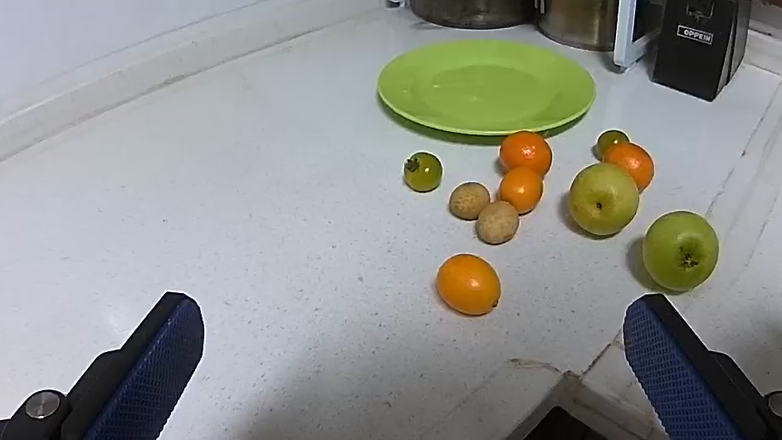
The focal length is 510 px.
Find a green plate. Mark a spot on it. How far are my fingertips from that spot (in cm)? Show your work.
Where the fingertips would meet: at (413, 285), depth ≈ 13.1 cm
Green plate: at (486, 89), depth ≈ 53.5 cm
Forward = object depth − fingertip depth = 53.5 − 13.1 = 40.4 cm
Right of the fingertips ≈ 7.7 cm
Down from the fingertips ≈ -10.1 cm
Total distance = √(forward² + right² + down²) = √(40.4² + 7.7² + (-10.1)²) = 42.3 cm
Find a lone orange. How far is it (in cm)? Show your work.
Location: (467, 284)
Edges: (444, 261), (492, 309)
Size in pixels = √((492 − 444)² + (309 − 261)²) = 68 px
Real size ≈ 4.0 cm
Distance from the camera = focal length × real size ÷ size in pixels = 510 × 4.0 ÷ 68 = 30.0 cm
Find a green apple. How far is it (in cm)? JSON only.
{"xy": [681, 251], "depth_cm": 27.0}
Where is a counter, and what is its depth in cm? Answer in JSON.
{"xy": [129, 220], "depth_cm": 37.5}
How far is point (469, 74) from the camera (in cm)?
56.4
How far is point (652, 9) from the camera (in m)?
0.589
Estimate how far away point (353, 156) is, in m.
0.441
